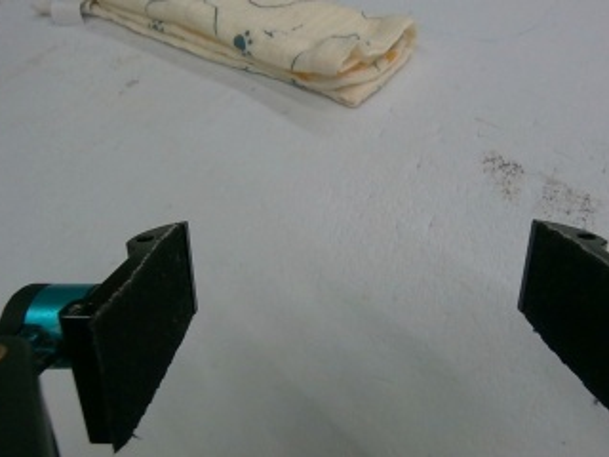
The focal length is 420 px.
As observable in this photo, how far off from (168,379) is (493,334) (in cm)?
11.3

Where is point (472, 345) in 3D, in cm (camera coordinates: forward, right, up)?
(13.7, 5.6, -3.9)

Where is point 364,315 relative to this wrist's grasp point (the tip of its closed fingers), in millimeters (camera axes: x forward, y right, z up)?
(36, 10, -25)

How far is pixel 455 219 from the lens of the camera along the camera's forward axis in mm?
167

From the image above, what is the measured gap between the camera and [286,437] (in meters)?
0.13

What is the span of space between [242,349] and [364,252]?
5.9 centimetres

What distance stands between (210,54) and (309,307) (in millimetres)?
187

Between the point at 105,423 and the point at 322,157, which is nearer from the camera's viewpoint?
the point at 105,423

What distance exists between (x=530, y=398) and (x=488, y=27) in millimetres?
217

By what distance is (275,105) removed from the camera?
9.02 inches

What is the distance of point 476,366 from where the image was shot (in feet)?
0.43

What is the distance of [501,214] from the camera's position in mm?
166

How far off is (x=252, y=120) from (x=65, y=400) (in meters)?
0.15

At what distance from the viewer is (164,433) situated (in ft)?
0.44

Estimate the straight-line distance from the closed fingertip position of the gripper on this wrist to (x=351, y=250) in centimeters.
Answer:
5.4

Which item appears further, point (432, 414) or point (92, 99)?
point (92, 99)

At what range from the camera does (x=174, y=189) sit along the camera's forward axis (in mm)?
201

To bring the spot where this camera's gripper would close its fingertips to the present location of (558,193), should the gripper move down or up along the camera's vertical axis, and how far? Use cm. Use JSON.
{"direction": "up", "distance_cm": 2.1}

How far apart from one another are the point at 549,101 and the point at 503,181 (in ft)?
0.20

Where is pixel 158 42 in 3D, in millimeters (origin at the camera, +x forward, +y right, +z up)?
(290, -102, 130)

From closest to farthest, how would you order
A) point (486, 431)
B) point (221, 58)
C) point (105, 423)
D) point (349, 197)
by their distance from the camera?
1. point (105, 423)
2. point (486, 431)
3. point (349, 197)
4. point (221, 58)

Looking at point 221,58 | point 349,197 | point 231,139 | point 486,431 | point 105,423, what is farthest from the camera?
point 221,58

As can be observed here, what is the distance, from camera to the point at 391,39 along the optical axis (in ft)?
0.71

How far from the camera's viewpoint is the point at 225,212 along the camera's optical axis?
187 millimetres

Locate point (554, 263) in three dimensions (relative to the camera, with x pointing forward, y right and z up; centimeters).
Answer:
(8.8, 5.4, -0.8)

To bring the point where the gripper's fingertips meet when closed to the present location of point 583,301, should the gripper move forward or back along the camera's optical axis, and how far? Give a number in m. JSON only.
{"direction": "back", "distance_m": 0.032}

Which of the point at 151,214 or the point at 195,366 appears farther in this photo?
the point at 151,214
